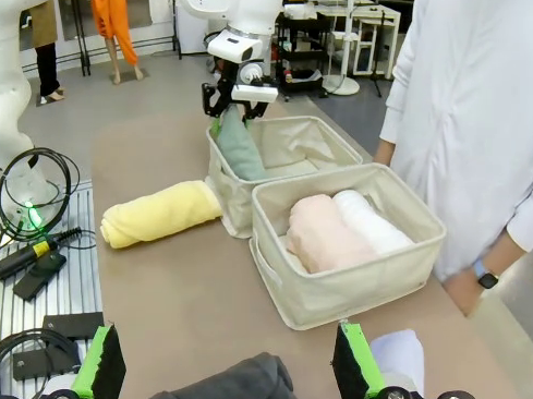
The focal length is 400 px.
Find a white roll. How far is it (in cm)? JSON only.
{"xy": [386, 238], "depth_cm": 64.7}
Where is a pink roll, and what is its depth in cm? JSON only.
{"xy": [325, 245], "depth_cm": 64.4}
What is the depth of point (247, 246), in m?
0.751
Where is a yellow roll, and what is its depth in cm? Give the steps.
Position in the image: (156, 216)
Edges: (101, 233), (214, 195)
Span in pixels = √((214 − 101)² + (233 − 195)²) = 119 px
Physical span ≈ 22.9 cm
Distance = focal length × physical span / span in pixels = 400 × 22.9 / 119 = 77.0 cm
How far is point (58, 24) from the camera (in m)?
3.607
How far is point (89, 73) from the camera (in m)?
3.834
